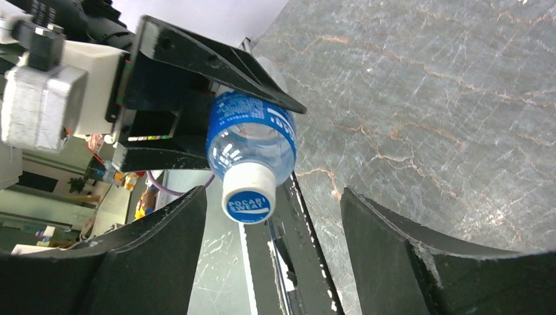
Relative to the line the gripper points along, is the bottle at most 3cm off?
yep

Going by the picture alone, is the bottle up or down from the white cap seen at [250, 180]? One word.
up

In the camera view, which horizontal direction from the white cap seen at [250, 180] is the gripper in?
right

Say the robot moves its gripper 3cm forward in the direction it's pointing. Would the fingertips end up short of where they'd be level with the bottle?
yep

